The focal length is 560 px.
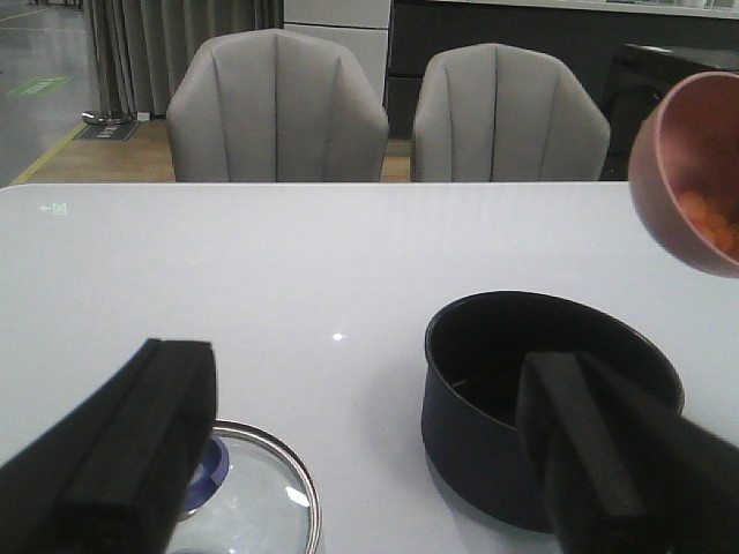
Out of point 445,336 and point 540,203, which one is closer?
point 445,336

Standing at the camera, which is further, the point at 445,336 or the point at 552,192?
the point at 552,192

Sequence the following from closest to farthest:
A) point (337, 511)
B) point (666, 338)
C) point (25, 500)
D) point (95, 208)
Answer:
point (25, 500), point (337, 511), point (666, 338), point (95, 208)

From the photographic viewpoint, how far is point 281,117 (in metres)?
1.279

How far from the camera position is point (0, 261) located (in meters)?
0.622

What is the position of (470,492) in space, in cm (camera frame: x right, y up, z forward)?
(6.5, -15.6, 37.0)

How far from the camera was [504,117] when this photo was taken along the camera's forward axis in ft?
4.416

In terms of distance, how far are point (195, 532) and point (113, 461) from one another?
323 millimetres

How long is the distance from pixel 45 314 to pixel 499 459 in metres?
0.440

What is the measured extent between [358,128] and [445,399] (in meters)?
0.952

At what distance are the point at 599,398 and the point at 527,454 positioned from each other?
21 millimetres

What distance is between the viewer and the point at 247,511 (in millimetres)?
364

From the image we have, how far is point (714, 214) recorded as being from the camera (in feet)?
1.177

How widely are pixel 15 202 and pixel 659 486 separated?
2.806 feet

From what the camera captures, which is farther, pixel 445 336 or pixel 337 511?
pixel 445 336

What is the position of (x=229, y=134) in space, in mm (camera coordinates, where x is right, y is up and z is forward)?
(-307, 254, 1232)

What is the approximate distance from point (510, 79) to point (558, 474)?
1.357m

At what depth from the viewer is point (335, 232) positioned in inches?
29.27

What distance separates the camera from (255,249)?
68.7cm

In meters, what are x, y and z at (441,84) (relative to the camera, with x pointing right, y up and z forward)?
(0.159, 0.372, 1.269)

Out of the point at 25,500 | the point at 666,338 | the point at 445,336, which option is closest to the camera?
the point at 25,500

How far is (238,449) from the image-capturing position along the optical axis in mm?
407

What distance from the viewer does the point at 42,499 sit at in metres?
0.067
